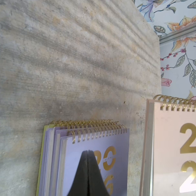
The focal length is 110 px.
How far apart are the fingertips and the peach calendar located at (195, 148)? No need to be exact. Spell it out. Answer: One hundred forty-nine millimetres.
